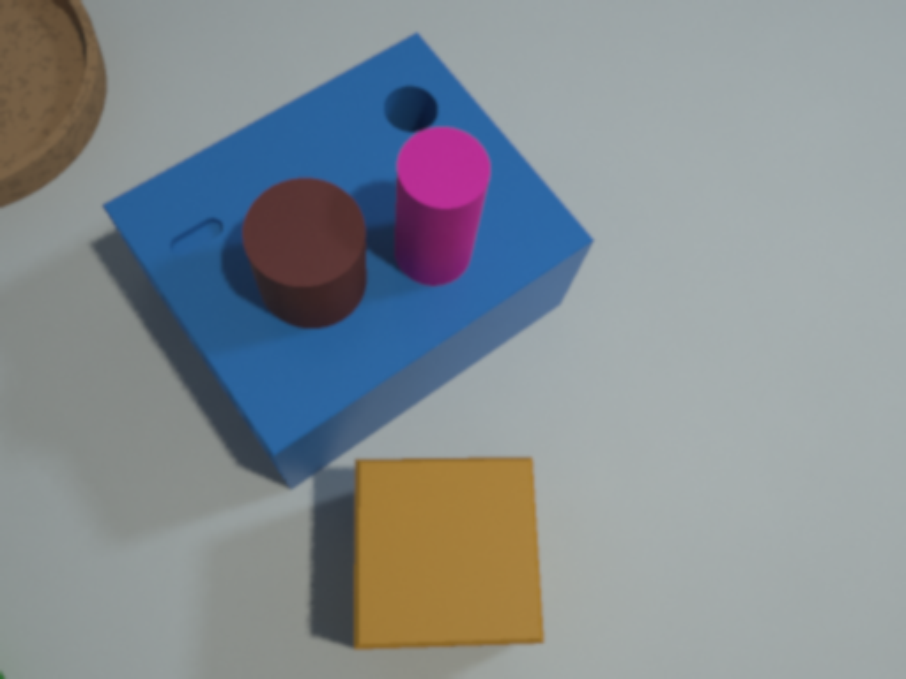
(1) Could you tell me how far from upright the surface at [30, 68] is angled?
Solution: Approx. 90 deg.
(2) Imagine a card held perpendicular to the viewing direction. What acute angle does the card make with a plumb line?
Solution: Approx. 70 deg.
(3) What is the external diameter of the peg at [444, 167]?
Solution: Approx. 1 inch.
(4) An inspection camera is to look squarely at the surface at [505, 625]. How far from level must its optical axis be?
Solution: Approx. 90 deg.
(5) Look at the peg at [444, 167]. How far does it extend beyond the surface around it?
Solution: Approx. 2 inches.
